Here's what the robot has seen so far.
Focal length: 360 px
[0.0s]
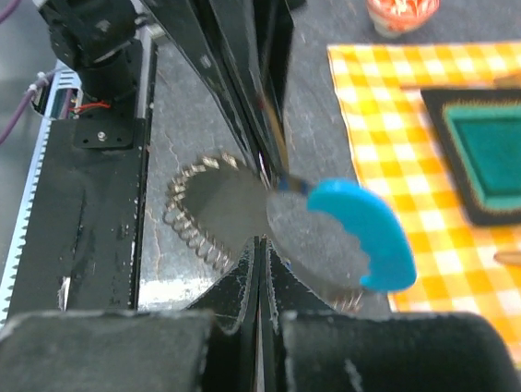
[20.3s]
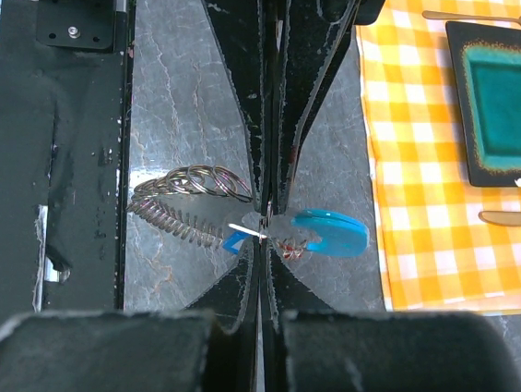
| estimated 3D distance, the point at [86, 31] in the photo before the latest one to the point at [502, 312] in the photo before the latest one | 51.4 cm. |
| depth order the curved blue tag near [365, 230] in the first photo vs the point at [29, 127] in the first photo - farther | The point at [29, 127] in the first photo. |
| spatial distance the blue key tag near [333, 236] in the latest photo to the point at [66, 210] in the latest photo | 26.1 cm. |
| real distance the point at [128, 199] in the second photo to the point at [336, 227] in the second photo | 23.9 cm. |
